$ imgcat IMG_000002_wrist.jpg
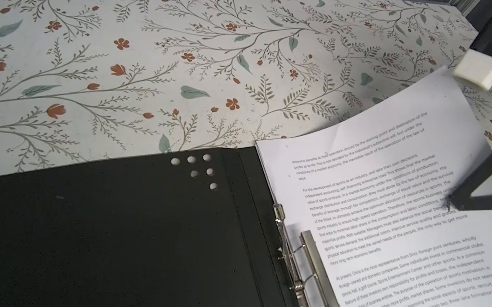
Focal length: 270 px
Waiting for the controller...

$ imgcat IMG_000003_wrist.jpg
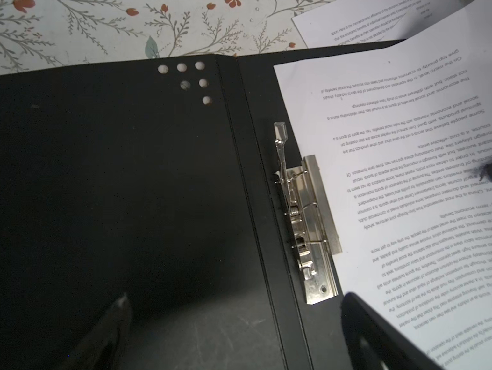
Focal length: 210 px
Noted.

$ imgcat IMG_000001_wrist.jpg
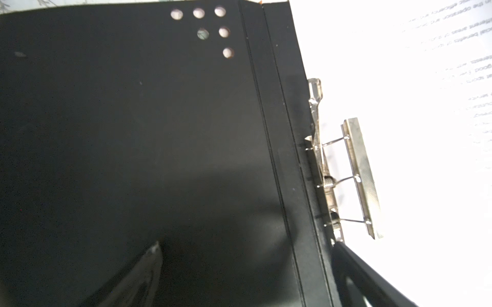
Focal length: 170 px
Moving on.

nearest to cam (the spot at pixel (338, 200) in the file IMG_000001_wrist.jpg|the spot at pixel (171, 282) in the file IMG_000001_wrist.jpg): the spot at pixel (171, 282) in the file IMG_000001_wrist.jpg
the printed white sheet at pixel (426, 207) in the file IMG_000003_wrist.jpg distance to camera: 21 centimeters
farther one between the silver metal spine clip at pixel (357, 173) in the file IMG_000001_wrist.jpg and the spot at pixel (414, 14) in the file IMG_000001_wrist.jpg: the spot at pixel (414, 14) in the file IMG_000001_wrist.jpg
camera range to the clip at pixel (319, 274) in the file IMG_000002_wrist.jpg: 21 centimeters
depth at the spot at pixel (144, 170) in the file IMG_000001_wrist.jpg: 10 centimeters
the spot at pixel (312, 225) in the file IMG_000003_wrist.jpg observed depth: 17 centimeters
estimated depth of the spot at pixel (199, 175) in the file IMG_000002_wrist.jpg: 26 centimeters
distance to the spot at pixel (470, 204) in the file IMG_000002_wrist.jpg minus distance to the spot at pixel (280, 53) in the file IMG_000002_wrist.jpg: -15 centimeters
